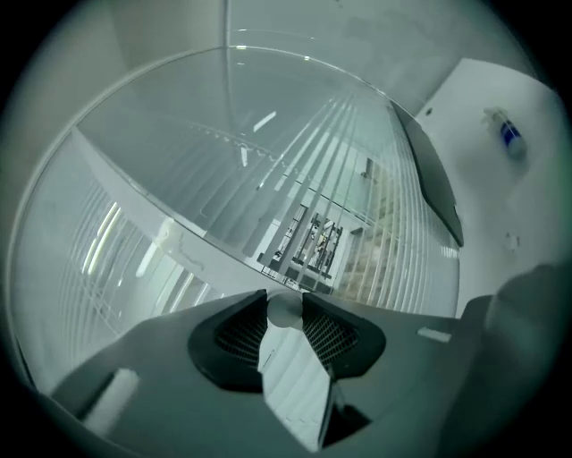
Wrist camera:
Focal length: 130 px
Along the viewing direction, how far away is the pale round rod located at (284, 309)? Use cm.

9.3cm

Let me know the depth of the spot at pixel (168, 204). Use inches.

5.3in

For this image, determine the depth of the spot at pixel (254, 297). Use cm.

8.3cm

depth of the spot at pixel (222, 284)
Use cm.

10.1cm

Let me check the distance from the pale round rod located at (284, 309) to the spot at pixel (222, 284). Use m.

0.055m

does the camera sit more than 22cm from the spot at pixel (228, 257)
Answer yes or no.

no

